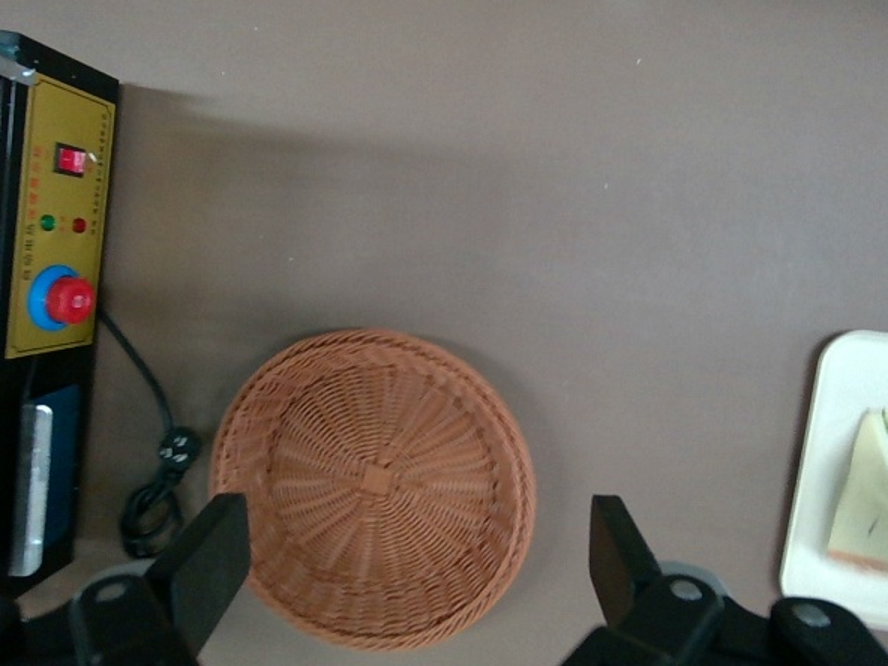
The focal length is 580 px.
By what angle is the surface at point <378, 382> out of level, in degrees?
1°
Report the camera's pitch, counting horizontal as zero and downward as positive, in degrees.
80°
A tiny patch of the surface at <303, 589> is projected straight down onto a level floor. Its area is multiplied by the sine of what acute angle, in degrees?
35°
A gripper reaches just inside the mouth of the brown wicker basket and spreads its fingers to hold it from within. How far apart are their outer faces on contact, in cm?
27.1 cm
